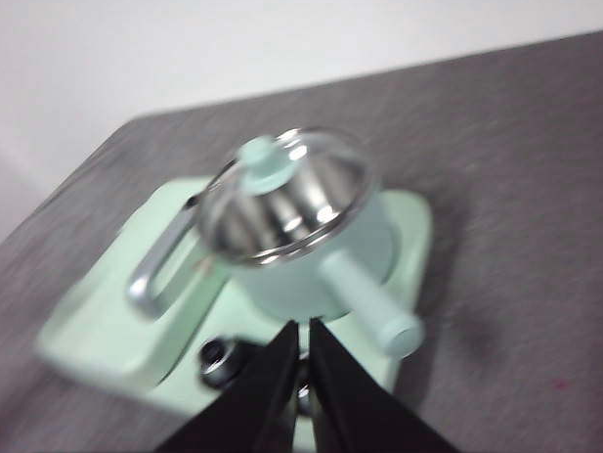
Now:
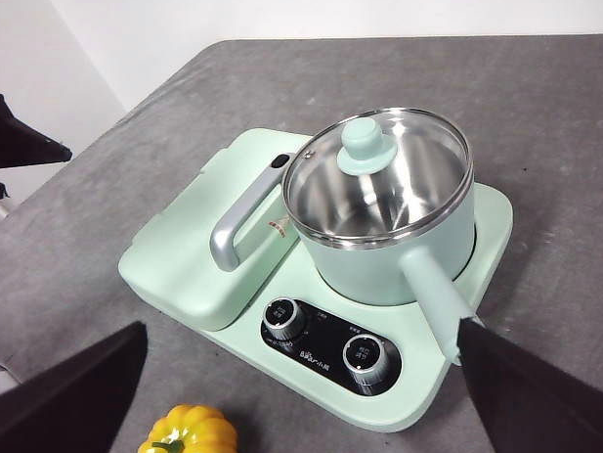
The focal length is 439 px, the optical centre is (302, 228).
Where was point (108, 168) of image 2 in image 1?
[28, 255]
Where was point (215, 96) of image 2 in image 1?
[135, 165]
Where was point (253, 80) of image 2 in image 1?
[172, 145]
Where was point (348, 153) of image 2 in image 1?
[254, 173]
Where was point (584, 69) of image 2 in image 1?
[469, 83]
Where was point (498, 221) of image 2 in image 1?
[416, 221]
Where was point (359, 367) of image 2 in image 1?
[305, 387]
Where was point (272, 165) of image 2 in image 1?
[185, 207]
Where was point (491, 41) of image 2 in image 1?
[385, 75]
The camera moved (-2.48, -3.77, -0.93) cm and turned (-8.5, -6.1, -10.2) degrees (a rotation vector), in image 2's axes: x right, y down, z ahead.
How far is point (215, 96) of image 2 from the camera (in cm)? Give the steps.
In image 1: (135, 165)
Lens distortion: small
Corrected for the turn = (135, 165) rotated by (8.5, 6.1, 10.2) degrees = (201, 75)
Parallax in y = 75 - 96 = -21 px
Pixels from centre = 75 - 228 = -153 px
Depth = (focal length · move down - pixels from centre · move ahead) / parallax = (439 · (-3.77) - (-153) · (-0.93)) / (-21) = (-1655.03 - 142.29) / (-21) = -1797.32 / (-21) = 85.6 cm
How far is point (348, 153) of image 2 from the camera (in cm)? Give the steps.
In image 1: (254, 173)
Lens distortion: small
Corrected for the turn = (254, 173) rotated by (8.5, 6.1, 10.2) degrees = (317, 102)
Parallax in y = 102 - 153 = -51 px
Pixels from centre = 102 - 228 = -126 px
Depth = (focal length · move down - pixels from centre · move ahead) / parallax = (439 · (-3.77) - (-126) · (-0.93)) / (-51) = (-1655.03 - 117.18) / (-51) = -1772.21 / (-51) = 34.7 cm
